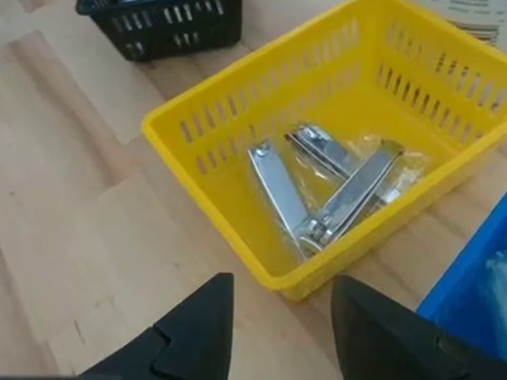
**Question:** Image-frame direction for moving the yellow tray at x=377, y=70 into line with the gripper: left or right?
**Answer:** Left

**Question:** Would the fingertips stop short of the yellow tray at x=377, y=70 with the gripper advancing 8.1 cm?
**Answer:** Yes

**Question:** Which vertical direction in image space increases the gripper's clearance from the yellow tray at x=377, y=70?
**Answer:** Down

